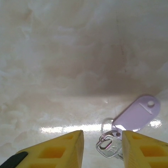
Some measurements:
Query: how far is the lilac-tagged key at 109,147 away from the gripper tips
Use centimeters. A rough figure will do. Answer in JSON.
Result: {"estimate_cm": 5}
